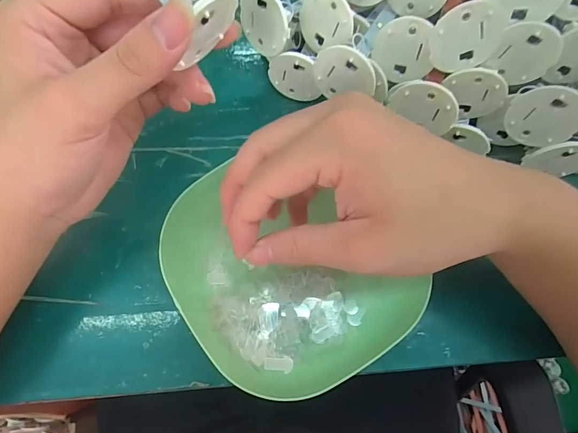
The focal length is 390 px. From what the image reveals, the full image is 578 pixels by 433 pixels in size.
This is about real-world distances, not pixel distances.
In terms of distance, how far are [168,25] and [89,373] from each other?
7.90 inches

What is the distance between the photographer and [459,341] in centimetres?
24.5

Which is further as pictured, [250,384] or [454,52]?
[454,52]

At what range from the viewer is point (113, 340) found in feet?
0.756

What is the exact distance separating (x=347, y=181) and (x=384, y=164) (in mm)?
16

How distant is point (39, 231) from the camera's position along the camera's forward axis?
0.180 meters

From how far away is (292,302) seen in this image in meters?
0.238

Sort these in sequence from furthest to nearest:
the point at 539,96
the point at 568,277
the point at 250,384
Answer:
the point at 539,96
the point at 250,384
the point at 568,277

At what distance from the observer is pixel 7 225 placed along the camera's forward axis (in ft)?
0.533

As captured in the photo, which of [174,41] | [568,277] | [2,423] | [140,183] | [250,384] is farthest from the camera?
[2,423]

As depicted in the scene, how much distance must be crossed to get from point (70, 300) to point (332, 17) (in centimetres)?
24.0

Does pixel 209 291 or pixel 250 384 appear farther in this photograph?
pixel 209 291

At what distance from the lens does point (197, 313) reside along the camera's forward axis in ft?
0.741

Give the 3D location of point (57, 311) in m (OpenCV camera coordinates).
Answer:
(-0.147, 0.061, 0.232)

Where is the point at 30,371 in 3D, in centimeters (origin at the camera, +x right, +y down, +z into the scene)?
(-15.8, 9.5, 22.0)

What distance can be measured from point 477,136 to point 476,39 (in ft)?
0.174

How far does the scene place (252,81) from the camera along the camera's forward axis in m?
0.289

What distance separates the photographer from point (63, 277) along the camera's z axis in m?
0.239

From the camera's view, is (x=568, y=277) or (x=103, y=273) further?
(x=103, y=273)

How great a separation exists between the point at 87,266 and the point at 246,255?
4.87 inches

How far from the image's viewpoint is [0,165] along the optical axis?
0.154 metres

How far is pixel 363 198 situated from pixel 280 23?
137 mm

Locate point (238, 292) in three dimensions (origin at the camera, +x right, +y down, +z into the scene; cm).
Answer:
(-3.3, 4.8, 24.0)
